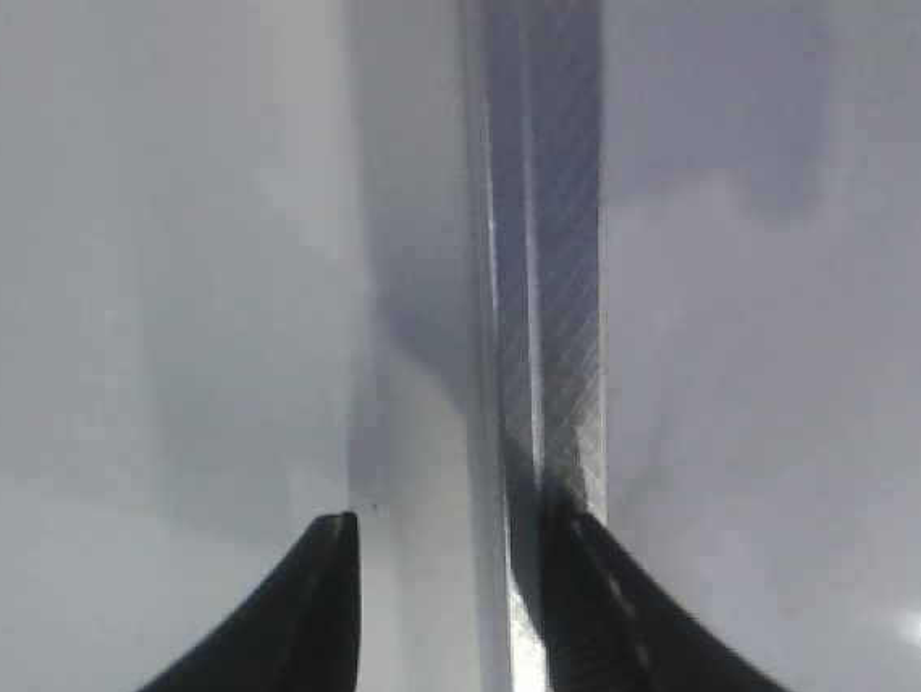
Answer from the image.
Operator: Please state the horizontal and vertical adjustment that aligns the gripper's axis with the frame rail at [546, 324].
[A] 0.01 metres to the right and 0.04 metres down [B] 0.01 metres to the right and 0.04 metres up
Robot: B
Operator: From the tips of the fingers, how far forward along the approach axis is the frame rail at [546, 324]? No need to be exact.
Robot: 0.01 metres
